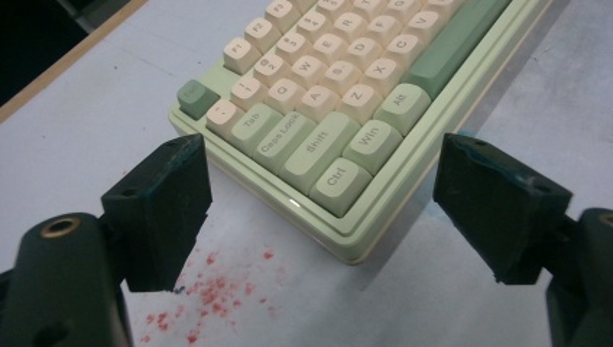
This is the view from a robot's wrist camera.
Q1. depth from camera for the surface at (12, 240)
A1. 21.7 centimeters

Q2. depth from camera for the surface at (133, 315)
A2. 15.8 centimeters

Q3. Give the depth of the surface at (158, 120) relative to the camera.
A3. 23.8 centimeters

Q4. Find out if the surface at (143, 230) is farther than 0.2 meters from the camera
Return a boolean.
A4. false

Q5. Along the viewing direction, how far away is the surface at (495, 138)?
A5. 14.8 centimeters

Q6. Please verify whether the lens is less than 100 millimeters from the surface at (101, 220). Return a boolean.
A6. true

